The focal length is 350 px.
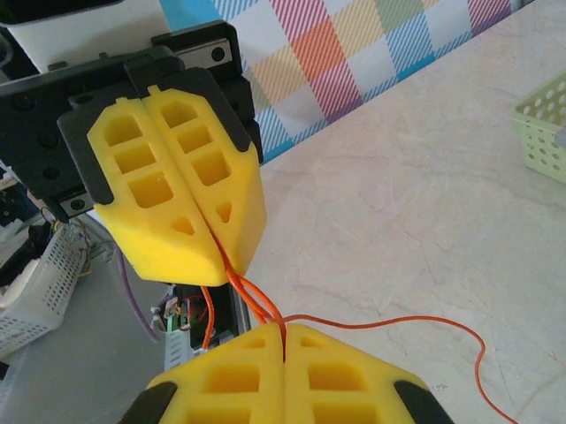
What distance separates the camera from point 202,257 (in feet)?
0.308

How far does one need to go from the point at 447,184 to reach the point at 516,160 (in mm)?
82

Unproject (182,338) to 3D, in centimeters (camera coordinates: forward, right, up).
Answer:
(48.7, -13.5, -17.7)

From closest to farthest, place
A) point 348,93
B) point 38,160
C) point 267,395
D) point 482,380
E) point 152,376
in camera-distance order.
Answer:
point 267,395 → point 38,160 → point 482,380 → point 152,376 → point 348,93

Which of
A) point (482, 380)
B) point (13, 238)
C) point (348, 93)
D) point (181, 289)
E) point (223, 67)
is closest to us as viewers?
point (223, 67)

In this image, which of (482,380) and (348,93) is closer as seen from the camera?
(482,380)

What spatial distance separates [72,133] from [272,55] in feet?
2.041

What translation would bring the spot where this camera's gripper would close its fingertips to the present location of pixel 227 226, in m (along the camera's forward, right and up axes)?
(0.006, -0.016, 0.031)

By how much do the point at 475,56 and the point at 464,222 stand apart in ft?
1.268

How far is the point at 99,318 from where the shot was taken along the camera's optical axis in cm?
62.3

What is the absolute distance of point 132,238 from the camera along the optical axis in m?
0.097

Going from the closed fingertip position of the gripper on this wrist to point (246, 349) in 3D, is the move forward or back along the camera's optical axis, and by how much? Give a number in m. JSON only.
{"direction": "back", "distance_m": 0.017}

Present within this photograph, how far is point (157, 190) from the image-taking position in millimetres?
103

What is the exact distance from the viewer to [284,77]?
2.262ft

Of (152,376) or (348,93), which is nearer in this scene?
(152,376)

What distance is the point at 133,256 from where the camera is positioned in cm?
10.4

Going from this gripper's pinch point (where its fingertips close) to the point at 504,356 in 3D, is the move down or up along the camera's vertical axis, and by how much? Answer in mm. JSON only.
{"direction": "down", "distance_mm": 86}

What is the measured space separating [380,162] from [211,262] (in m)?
0.489

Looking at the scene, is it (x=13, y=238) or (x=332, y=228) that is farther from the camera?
(x=13, y=238)

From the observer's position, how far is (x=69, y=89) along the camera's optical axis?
12.2cm

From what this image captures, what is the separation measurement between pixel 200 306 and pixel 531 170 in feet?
1.486

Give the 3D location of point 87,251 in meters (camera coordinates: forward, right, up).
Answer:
(0.793, -0.438, -0.087)

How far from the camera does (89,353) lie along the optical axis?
567mm

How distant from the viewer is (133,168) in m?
0.106

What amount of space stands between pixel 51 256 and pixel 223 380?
2.494 ft

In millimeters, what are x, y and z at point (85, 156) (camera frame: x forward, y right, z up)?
(103, -58, 17)

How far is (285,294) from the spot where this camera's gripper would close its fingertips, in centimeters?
36.8
